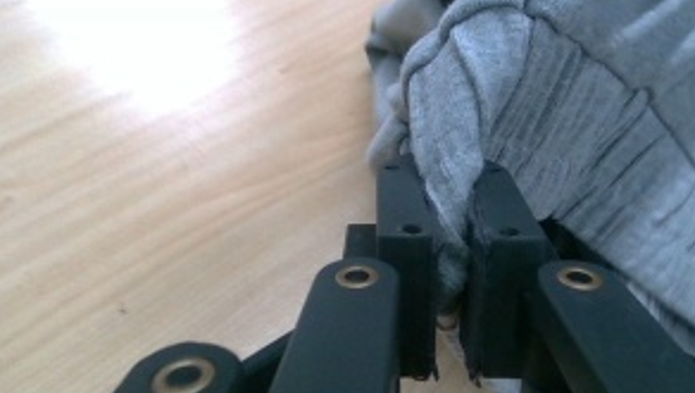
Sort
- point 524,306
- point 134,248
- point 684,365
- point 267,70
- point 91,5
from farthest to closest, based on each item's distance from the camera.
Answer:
point 91,5 > point 267,70 > point 134,248 > point 524,306 > point 684,365

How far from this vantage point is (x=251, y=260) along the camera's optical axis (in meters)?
0.24

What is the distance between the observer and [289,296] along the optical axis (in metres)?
0.23

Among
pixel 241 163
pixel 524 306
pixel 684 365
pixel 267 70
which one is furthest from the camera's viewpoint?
pixel 267 70

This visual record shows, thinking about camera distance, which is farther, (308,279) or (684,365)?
(308,279)

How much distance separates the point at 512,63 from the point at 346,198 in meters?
0.15

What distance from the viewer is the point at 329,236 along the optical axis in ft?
0.81

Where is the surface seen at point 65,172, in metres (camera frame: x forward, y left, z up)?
(0.279, 0.142, 0.012)

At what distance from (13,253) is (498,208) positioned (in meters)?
0.24

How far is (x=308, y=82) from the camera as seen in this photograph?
1.029 feet

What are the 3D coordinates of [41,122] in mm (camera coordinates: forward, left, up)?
(302, 166, 40)

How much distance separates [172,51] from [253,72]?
0.184 ft

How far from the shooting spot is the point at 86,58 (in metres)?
0.34

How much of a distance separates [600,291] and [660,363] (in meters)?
0.01

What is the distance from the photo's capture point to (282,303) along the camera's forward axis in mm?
227

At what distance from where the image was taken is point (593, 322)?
63 mm

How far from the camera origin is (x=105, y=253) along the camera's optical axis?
0.25 metres

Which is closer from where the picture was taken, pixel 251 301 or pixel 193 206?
pixel 251 301

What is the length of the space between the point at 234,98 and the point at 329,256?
12.1 centimetres

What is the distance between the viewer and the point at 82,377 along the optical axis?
0.698 feet

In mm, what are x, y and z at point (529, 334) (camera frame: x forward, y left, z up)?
(80, -29, -22)

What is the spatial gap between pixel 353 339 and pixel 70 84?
0.31 m

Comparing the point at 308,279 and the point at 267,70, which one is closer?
the point at 308,279
